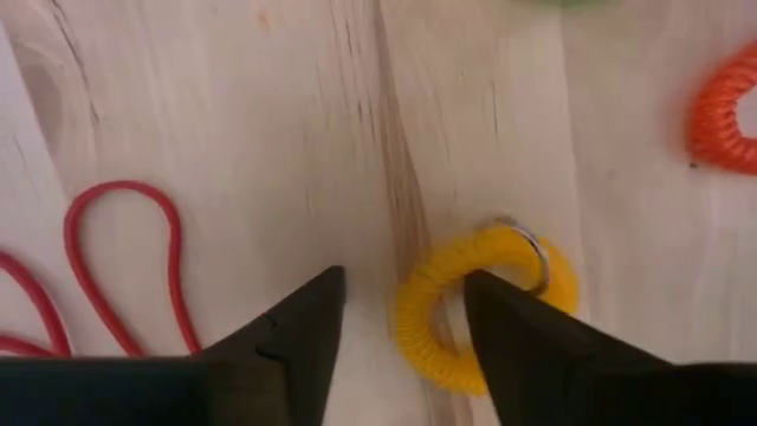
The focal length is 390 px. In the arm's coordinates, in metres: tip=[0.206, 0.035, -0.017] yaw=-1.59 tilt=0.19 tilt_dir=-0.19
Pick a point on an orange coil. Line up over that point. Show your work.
Orange coil: pixel (722, 147)
Spot straight below the gripper: (411, 280)
Error right in the picture: about 0.081 m
Error up in the picture: about 0.038 m
Picture right, in the arm's axes = (cos(yaw), sin(yaw)) = (cos(-1.59), sin(-1.59)) = (-0.019, -1.000)
Picture up, in the arm's axes = (-sin(yaw), cos(yaw)) = (1.000, -0.019)
Move = error right * picture right + error up * picture up = 0.081 * (-0.019, -1.000) + 0.038 * (1.000, -0.019) = (0.036, -0.082) m
Goal = tip + move = (0.206, 0.035) + (0.036, -0.082) = (0.242, -0.047) m
Length of the move = sqrt(0.036^2 + (-0.082)^2) = 0.090 m
Lined up before moving (within 0.02 m)? 0.090 >= 0.02, so no
